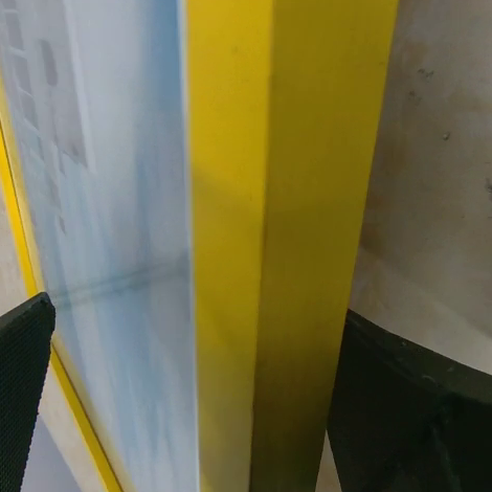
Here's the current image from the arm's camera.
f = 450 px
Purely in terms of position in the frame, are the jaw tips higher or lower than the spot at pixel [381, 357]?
higher
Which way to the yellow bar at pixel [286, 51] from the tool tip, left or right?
right
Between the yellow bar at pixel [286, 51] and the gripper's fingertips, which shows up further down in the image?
the gripper's fingertips
